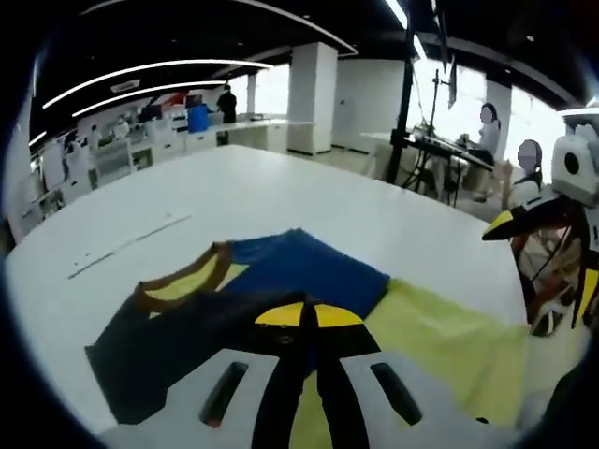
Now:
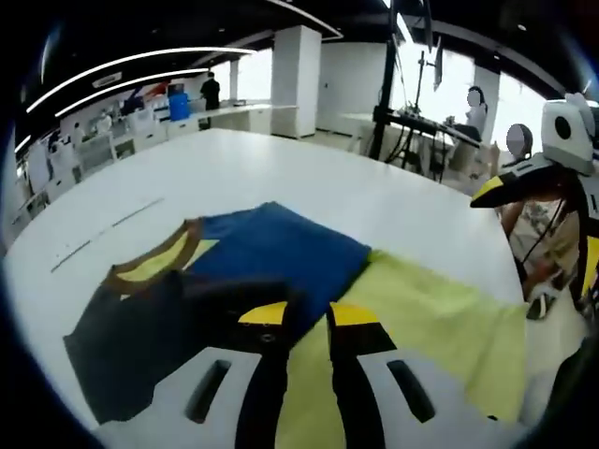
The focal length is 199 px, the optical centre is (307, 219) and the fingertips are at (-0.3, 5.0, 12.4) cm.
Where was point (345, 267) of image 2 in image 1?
[365, 294]
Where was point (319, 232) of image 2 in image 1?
[342, 260]
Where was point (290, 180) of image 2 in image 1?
[312, 205]
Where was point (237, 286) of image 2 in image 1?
[263, 303]
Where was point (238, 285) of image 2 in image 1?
[264, 302]
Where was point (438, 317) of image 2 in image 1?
[445, 340]
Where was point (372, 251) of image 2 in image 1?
[391, 279]
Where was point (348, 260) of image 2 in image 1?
[368, 287]
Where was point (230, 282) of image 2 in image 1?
[258, 301]
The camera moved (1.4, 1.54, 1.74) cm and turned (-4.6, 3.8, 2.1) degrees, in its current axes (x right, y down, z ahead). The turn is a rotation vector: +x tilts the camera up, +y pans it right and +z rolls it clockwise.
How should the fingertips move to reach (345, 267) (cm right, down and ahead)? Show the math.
In image 1: (365, 294)
Lens distortion: small
Corrected for the turn = (365, 294) rotated by (4.6, -3.8, -2.1) degrees = (352, 273)
Shift in x = 352 - 345 = 7 px, too small to triangulate
Depth ≈ 17.4 cm
Right of the camera = (x - centre x) · depth / focal length = (345 - 307) · 17.4 / 199 = 3.3 cm
Down from the camera = (y - centre y) · depth / focal length = (267 - 219) · 17.4 / 199 = 4.2 cm
From the fingertips = (right, down, depth) - fingertips = (3.3, 4.2, 17.4) - (-0.3, 5.0, 12.4) = (3.6, -0.8, 5.0) cm
Is that point where the fingertips would close? no
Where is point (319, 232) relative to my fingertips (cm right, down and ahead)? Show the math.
In image 1: (342, 260)
Lens distortion: too large to triangulate
Depth ≈ 21.3 cm
Right of the camera = (x - centre x) · depth / focal length = (319 - 307) · 21.3 / 199 = 1.3 cm
Down from the camera = (y - centre y) · depth / focal length = (232 - 219) · 21.3 / 199 = 1.4 cm
From the fingertips = (right, down, depth) - fingertips = (1.3, 1.4, 21.3) - (-0.3, 5.0, 12.4) = (1.6, -3.6, 8.9) cm
Is that point where the fingertips would close? no
